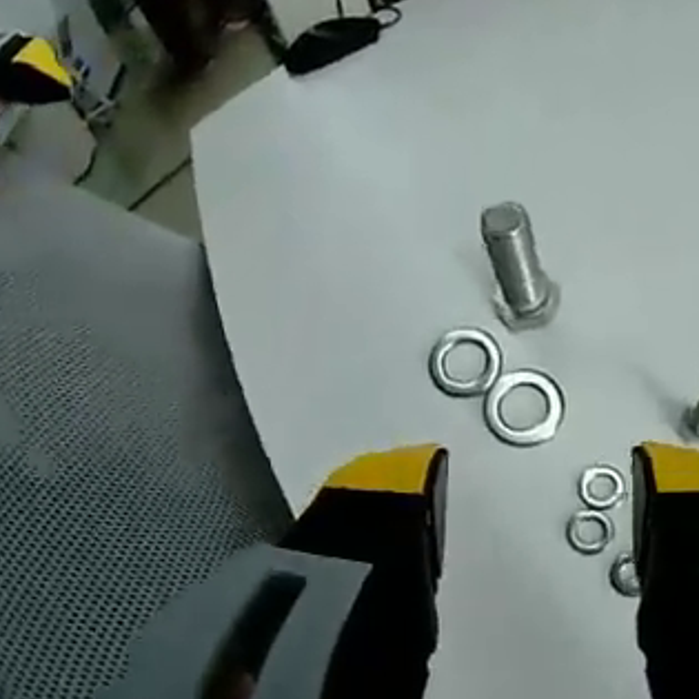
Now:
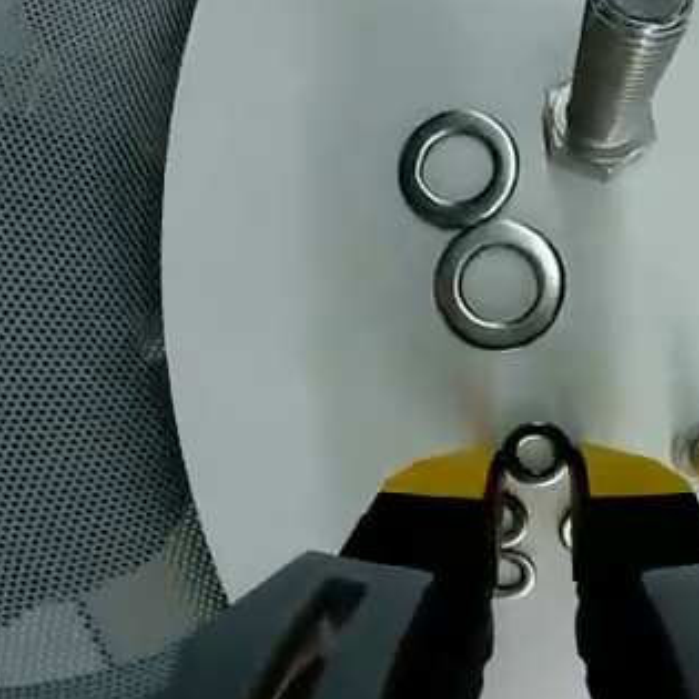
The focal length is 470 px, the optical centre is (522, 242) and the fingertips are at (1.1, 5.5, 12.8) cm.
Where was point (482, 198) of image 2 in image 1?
[487, 370]
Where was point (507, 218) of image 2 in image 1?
[506, 373]
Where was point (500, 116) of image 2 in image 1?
[470, 324]
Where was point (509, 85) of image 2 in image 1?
[463, 305]
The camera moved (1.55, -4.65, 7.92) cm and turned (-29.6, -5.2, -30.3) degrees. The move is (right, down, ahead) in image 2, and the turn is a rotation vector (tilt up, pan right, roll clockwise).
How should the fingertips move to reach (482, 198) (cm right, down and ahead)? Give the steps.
In image 1: (487, 370)
Lens distortion: small
Corrected for the turn = (487, 370) rotated by (29.6, 5.2, 30.3) degrees = (533, 109)
Disparity in y = 109 - 198 = -89 px
Pixels from centre = 109 - 242 = -133 px
Depth = (focal length × move down - pixels from centre × move ahead) / disparity = (470 × (-4.65) - (-133) × 7.92) / (-89) = (-2185.5 - (-1053.36)) / (-89) = -1132.14 / (-89) = 12.7 cm
Right of the camera = (x - centre x) × depth / focal length = (482 - 522) × 12.7 / 470 = -1.1 cm
Down from the camera = (y - centre y) × depth / focal length = (198 - 242) × 12.7 / 470 = -1.2 cm
Offset = (right, down, depth) - fingertips = (-1.1, -1.2, 12.7) - (1.1, 5.5, 12.8) = (-2.2, -6.7, -0.1) cm
Between the fingers? no
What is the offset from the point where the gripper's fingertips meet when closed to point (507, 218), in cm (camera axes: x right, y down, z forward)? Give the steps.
In image 1: (506, 373)
Lens distortion: small
Corrected for the turn = (506, 373) rotated by (29.6, 5.2, 30.3) degrees = (548, 121)
Disparity in y = 121 - 218 = -97 px
Pixels from centre = 121 - 242 = -121 px
Depth = (focal length × move down - pixels from centre × move ahead) / disparity = (470 × (-4.65) - (-121) × 7.92) / (-97) = (-2185.5 - (-958.32)) / (-97) = -1227.18 / (-97) = 12.7 cm
Right of the camera = (x - centre x) × depth / focal length = (507 - 522) × 12.7 / 470 = -0.4 cm
Down from the camera = (y - centre y) × depth / focal length = (218 - 242) × 12.7 / 470 = -0.6 cm
Offset = (right, down, depth) - fingertips = (-0.4, -0.6, 12.7) - (1.1, 5.5, 12.8) = (-1.5, -6.1, -0.1) cm
Between the fingers? no
